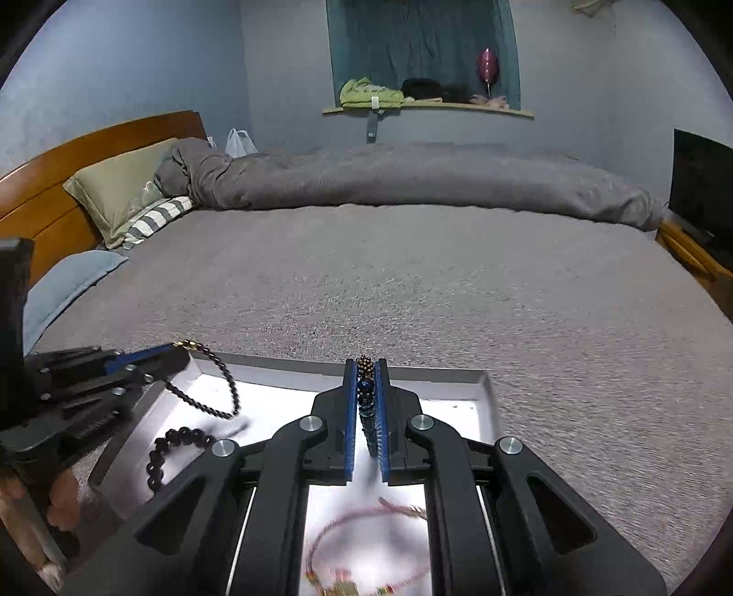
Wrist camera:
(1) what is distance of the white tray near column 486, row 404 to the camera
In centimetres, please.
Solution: It's about 18.2 cm away.
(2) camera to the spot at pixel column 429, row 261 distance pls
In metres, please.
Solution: I'd say 0.422 m.
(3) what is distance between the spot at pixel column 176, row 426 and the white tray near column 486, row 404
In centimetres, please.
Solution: Approximately 27.7 cm.
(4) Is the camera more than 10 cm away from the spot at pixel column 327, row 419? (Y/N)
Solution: N.
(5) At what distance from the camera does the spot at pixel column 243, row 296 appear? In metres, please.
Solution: Roughly 0.399 m.
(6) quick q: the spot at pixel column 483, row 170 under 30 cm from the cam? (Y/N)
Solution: N.
